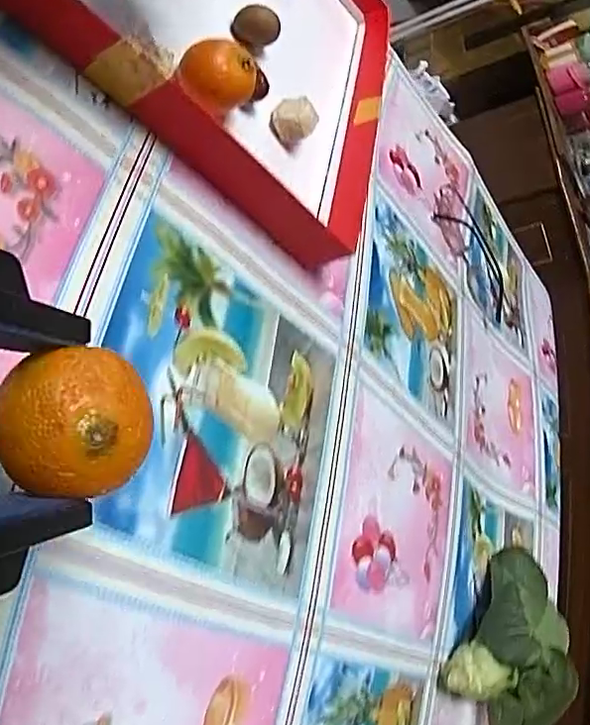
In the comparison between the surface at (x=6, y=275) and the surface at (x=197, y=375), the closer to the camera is the surface at (x=6, y=275).
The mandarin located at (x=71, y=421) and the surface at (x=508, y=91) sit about 221.8 cm from each other.
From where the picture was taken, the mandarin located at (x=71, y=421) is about 9.8 cm away.
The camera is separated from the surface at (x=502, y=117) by 161.2 cm.
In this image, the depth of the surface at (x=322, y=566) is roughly 26.7 cm.
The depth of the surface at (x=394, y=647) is 30.6 cm.
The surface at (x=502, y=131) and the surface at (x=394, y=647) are 161.5 cm apart.
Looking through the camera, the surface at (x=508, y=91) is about 192.1 cm away.
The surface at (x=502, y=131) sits 158.9 cm from the camera.
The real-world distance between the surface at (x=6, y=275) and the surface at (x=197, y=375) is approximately 14.6 cm.
